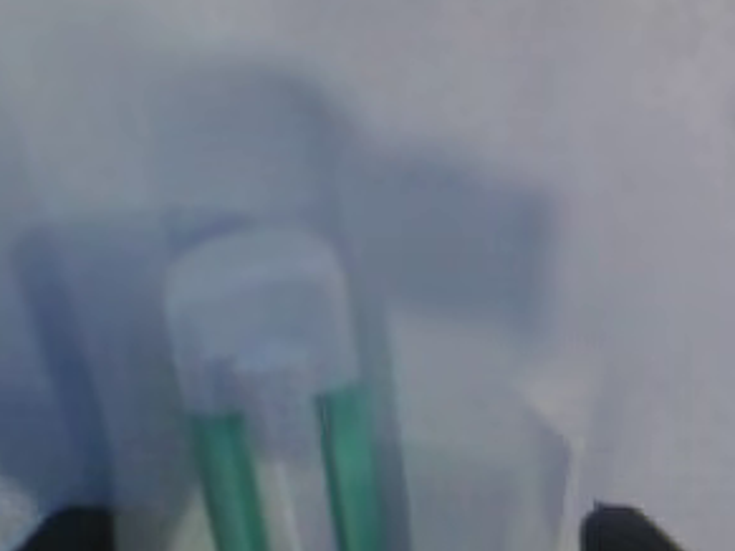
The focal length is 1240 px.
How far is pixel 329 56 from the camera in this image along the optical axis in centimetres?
10.1

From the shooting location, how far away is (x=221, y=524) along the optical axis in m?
0.110

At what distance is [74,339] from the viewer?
0.355 ft

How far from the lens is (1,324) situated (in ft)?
0.349

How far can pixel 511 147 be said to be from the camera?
108 millimetres

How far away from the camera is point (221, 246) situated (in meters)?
0.105

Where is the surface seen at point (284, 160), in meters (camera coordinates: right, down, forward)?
(-0.007, -0.010, 0.104)

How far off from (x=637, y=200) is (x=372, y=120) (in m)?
0.026

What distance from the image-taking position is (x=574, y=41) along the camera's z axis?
0.105 meters

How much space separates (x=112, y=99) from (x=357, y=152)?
0.021m

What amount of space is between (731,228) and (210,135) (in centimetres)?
4.8

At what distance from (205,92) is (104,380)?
0.028 meters

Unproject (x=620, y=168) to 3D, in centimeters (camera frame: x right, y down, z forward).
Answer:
(2.2, -0.9, 11.0)

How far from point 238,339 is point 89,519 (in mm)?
25

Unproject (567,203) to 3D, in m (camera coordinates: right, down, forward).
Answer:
(0.018, -0.006, 0.111)

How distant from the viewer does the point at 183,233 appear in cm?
10.6

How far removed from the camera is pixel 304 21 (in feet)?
0.327
